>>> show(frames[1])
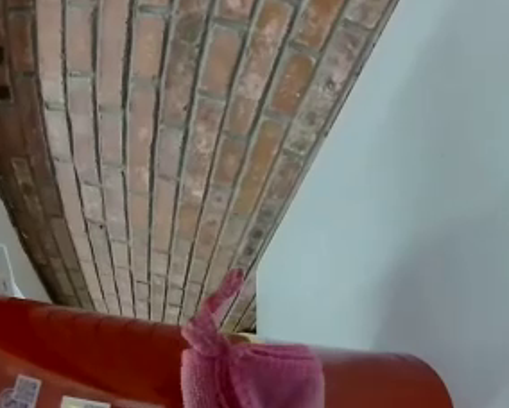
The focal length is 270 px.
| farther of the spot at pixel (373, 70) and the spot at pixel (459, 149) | The spot at pixel (373, 70) |
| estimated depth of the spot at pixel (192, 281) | 81.7 cm |
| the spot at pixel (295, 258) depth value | 51.6 cm |
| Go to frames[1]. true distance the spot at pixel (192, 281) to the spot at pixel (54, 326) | 73.9 cm |
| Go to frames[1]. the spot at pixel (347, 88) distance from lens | 47.3 cm |
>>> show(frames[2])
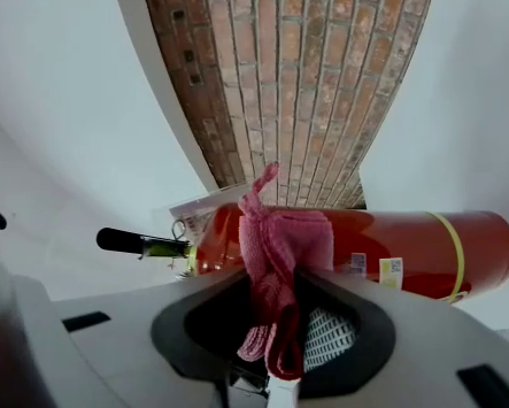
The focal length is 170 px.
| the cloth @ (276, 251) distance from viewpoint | 10.2 cm |
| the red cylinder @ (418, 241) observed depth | 11.8 cm |
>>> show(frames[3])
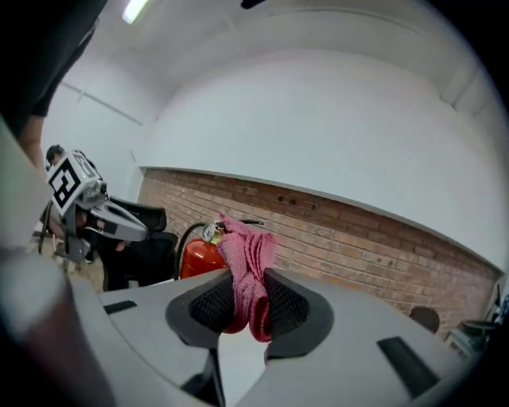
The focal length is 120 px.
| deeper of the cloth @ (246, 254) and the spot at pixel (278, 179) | The spot at pixel (278, 179) |
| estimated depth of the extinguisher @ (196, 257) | 20.6 cm |
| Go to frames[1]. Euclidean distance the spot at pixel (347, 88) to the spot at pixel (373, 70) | 6.5 cm |
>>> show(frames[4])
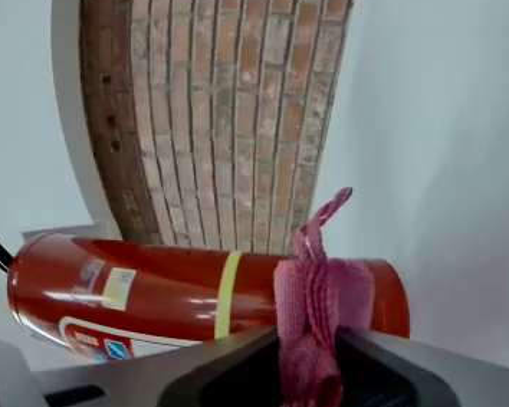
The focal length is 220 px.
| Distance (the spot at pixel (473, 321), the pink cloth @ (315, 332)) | 10.1 cm |
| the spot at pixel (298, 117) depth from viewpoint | 53.9 cm |
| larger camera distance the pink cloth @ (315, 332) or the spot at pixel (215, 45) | The spot at pixel (215, 45) |
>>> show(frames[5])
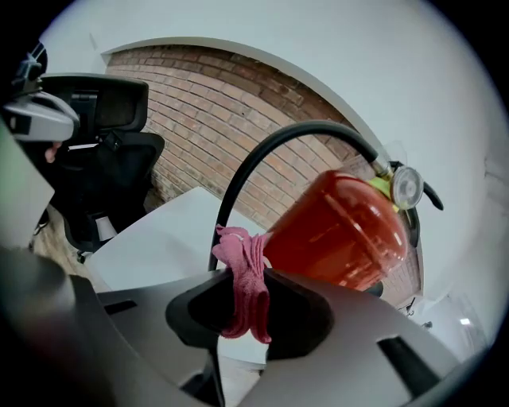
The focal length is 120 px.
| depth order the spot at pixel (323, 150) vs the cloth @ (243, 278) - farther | The spot at pixel (323, 150) |
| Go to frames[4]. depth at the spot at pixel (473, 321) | 7.5 cm |
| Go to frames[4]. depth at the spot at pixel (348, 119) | 36.6 cm |
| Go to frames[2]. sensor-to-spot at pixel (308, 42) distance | 31.2 cm |
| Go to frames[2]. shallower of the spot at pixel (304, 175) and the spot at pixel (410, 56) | The spot at pixel (410, 56) |
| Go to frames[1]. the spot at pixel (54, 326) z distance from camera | 10.8 cm |
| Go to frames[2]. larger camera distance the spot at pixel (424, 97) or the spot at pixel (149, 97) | The spot at pixel (149, 97) |
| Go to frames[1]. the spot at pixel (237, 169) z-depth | 57.5 cm |
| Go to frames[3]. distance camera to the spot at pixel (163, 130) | 125.4 cm |
